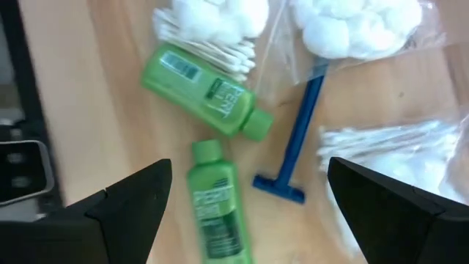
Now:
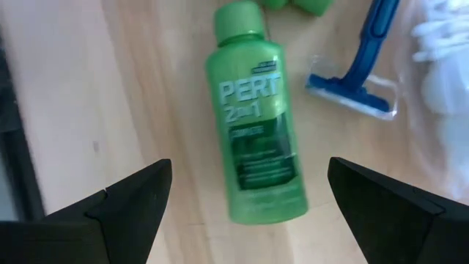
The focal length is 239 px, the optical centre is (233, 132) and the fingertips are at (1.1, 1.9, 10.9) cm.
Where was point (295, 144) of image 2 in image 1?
[242, 228]
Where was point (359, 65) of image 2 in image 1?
[283, 174]
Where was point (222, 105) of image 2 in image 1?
[195, 206]
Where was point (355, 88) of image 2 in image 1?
[283, 186]
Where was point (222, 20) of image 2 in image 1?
[196, 151]
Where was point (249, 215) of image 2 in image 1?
out of view
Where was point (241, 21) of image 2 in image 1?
[208, 152]
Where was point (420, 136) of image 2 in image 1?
[326, 216]
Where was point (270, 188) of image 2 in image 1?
[226, 258]
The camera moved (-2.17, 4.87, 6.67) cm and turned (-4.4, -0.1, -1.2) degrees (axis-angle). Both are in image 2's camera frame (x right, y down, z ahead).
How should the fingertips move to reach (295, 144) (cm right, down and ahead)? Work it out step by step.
Match in image 1: (242, 228)
Lens distortion: small
Corrected for the turn = (242, 228) rotated by (4.4, 0.1, 1.2) degrees = (240, 207)
Disparity in y = 207 − 144 = 63 px
Pixels from centre = 207 − 132 = 75 px
Depth = (focal length × move down − pixels from centre × move ahead) / disparity = (239 × 4.87 − 75 × 6.67) / 63 = (1163.93 − 500.25) / 63 = 663.68 / 63 = 10.5 cm
Right of the camera = (x − centre x) × depth / focal length = (295 − 233) × 10.5 / 239 = 2.7 cm
Down from the camera = (y − centre y) × depth / focal length = (144 − 132) × 10.5 / 239 = 0.5 cm
Offset = (right, down, depth) − fingertips = (2.7, 0.5, 10.5) − (1.1, 1.9, 10.9) = (1.6, -1.4, -0.4) cm
Between the fingers? maybe
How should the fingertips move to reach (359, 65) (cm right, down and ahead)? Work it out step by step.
Match in image 1: (283, 174)
Lens distortion: small
Corrected for the turn = (283, 174) rotated by (4.4, 0.1, 1.2) degrees = (282, 156)
Disparity in y = 156 − 65 = 91 px
Pixels from centre = 156 − 132 = 24 px
Depth = (focal length × move down − pixels from centre × move ahead) / disparity = (239 × 4.87 − 24 × 6.67) / 91 = (1163.93 − 160.08) / 91 = 1003.85 / 91 = 11.0 cm
Right of the camera = (x − centre x) × depth / focal length = (359 − 233) × 11.0 / 239 = 5.8 cm
Down from the camera = (y − centre y) × depth / focal length = (65 − 132) × 11.0 / 239 = -3.1 cm
Offset = (right, down, depth) − fingertips = (5.8, -3.1, 11.0) − (1.1, 1.9, 10.9) = (4.7, -5.0, 0.1) cm
Between the fingers? no
